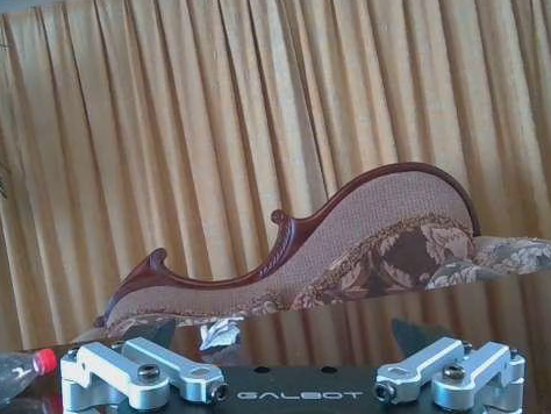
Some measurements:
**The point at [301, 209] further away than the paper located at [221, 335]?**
yep

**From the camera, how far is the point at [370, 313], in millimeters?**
673mm

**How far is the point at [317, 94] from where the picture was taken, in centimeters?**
249.2cm

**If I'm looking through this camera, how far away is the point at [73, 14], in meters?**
2.561m

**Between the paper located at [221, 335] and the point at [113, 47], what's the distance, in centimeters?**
234.9cm

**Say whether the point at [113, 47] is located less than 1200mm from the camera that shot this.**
nope

